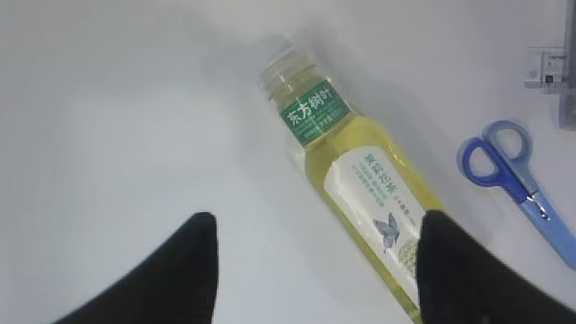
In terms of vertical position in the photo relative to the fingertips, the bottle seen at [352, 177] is further up.
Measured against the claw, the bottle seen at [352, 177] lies right.
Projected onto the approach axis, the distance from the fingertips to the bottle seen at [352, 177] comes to 6 inches.
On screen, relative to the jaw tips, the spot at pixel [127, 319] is lower.
